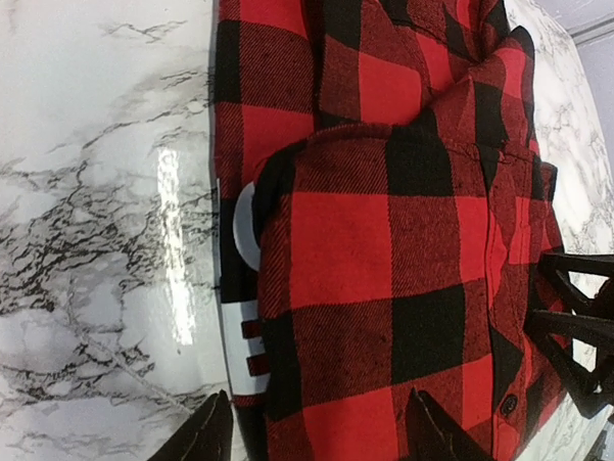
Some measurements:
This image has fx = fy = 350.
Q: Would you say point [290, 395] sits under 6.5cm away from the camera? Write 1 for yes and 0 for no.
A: 0
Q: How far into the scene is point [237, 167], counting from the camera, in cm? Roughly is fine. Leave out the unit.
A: 12
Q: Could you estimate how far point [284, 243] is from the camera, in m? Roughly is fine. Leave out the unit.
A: 0.11
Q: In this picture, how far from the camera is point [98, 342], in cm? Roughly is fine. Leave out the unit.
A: 10
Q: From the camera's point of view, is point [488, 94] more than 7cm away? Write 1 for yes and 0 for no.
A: 1
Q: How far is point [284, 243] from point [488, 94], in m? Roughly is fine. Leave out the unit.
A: 0.16
